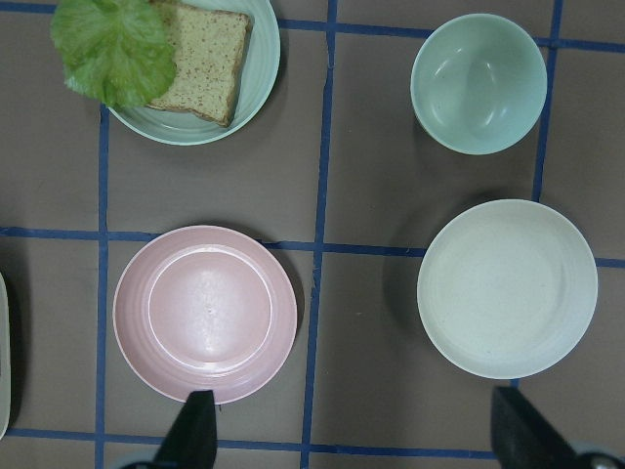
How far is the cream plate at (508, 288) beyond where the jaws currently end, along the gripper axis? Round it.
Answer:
About 0.36 m along the axis.
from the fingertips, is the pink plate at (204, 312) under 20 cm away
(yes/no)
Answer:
no
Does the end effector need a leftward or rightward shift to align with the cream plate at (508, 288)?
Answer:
Easy: right.
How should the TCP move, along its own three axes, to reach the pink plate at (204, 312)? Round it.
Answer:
It's 0.14 m left, 0.07 m down and 0.35 m forward.
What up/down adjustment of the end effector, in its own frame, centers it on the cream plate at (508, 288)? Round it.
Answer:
It's 0.04 m down in the gripper's frame.
